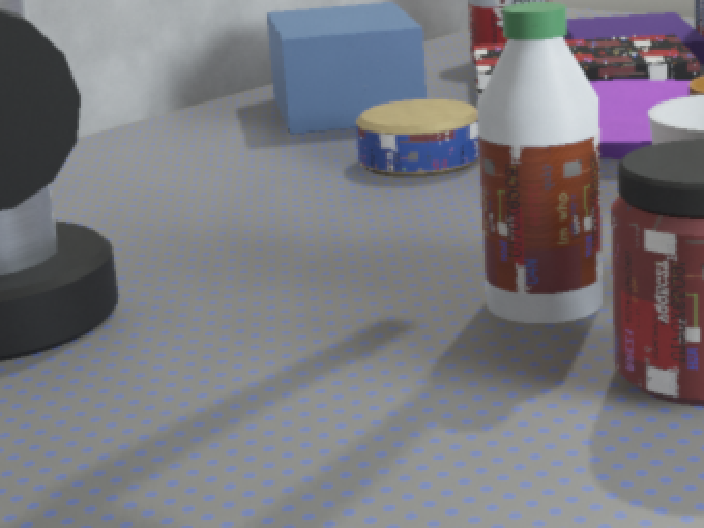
Input: please estimate depth for the bottle seen at (539, 174)
Answer in cm. Format: JSON
Output: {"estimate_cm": 68.0}
Input: please estimate depth for pixel (54, 315)
Answer in cm. Format: JSON
Output: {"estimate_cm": 71.4}
Input: please estimate depth for the box seen at (342, 63)
Answer in cm. Format: JSON
Output: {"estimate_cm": 108.9}
Input: please estimate depth for pixel (30, 191)
Answer in cm. Format: JSON
Output: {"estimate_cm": 70.0}
